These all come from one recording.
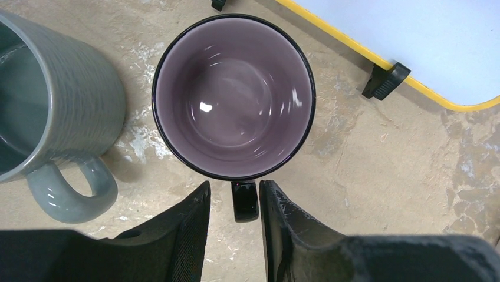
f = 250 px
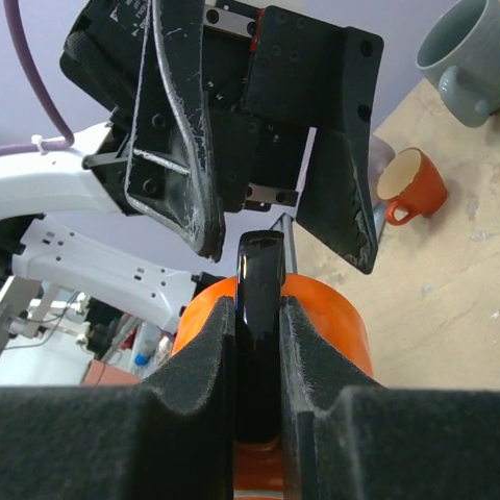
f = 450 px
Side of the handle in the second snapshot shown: right.
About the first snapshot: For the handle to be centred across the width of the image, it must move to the right.
